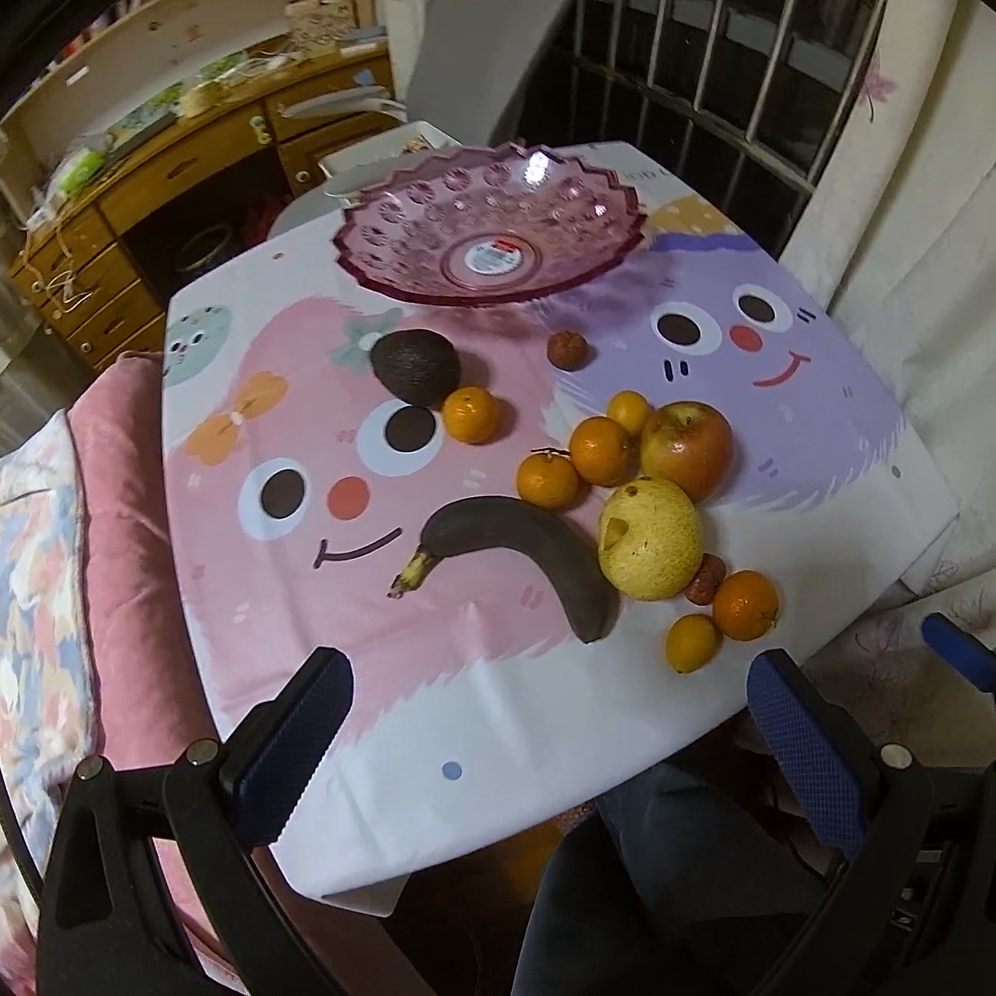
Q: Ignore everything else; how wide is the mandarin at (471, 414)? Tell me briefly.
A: A gripper closing on the mandarin at (471, 414) needs an opening of about 4.3 centimeters.
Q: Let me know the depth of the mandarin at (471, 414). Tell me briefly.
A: In this image, the depth of the mandarin at (471, 414) is roughly 31.0 centimeters.
